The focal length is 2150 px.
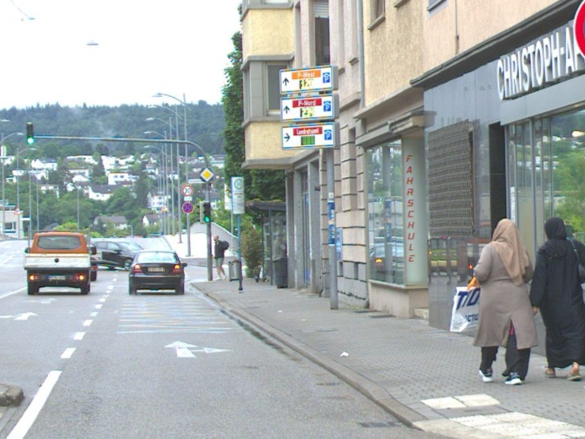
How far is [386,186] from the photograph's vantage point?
42039mm

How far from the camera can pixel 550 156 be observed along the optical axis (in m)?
23.7

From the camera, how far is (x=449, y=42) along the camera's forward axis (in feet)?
107

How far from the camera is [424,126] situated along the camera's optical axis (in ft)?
117

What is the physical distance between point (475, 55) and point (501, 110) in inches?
43.1

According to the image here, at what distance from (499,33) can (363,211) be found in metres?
18.9

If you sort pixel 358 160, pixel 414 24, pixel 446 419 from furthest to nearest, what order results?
pixel 358 160 > pixel 414 24 > pixel 446 419

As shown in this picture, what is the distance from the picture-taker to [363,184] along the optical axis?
46.6 m

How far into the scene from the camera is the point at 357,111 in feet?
140

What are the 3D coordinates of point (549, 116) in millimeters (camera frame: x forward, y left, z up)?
(23724, -2850, 1136)

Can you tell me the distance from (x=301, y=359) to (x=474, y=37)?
6.22 meters

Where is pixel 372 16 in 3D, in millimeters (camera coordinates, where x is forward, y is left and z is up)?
(44881, -1660, 4206)

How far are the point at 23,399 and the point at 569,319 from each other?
5.13 meters

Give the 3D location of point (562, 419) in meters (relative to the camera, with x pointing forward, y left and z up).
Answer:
(16.60, -2.10, -1.54)

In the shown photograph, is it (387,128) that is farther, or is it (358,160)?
(358,160)

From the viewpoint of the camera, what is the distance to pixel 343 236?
52.4 metres

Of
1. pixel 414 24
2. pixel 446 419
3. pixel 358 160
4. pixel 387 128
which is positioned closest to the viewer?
pixel 446 419

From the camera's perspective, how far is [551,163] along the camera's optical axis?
77.9 feet

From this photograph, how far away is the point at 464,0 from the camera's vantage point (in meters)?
31.2

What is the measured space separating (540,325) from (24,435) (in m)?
5.53

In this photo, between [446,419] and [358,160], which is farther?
[358,160]

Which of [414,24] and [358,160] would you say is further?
[358,160]

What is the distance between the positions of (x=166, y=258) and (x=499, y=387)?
46.5 m
